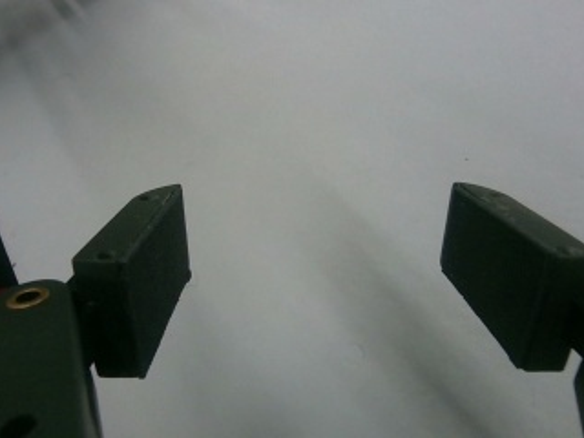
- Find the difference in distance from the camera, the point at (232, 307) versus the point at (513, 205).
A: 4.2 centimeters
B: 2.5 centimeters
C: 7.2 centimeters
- C: 7.2 centimeters
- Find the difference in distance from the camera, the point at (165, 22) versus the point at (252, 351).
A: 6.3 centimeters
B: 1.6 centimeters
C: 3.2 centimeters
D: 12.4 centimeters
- D: 12.4 centimeters
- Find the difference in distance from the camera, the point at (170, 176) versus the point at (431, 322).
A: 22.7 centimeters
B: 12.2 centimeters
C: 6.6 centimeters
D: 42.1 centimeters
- C: 6.6 centimeters
